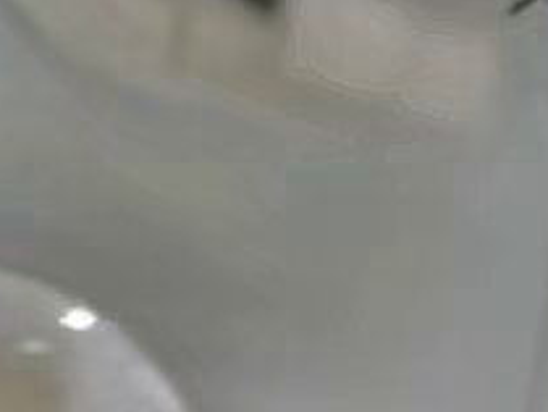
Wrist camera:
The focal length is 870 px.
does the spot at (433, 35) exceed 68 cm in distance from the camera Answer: No
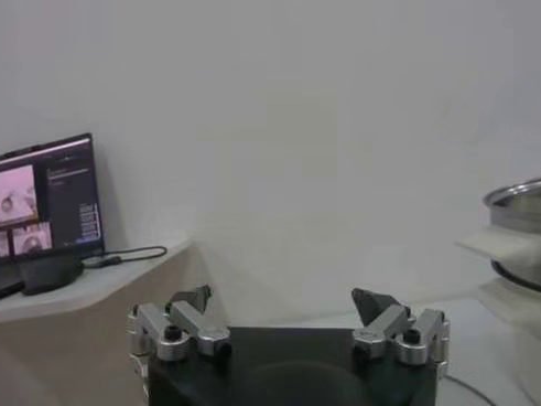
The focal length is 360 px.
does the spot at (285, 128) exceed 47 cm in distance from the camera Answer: Yes
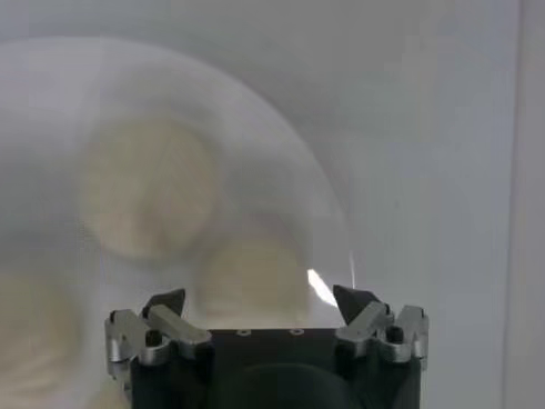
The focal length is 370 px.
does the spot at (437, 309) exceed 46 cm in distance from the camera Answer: No
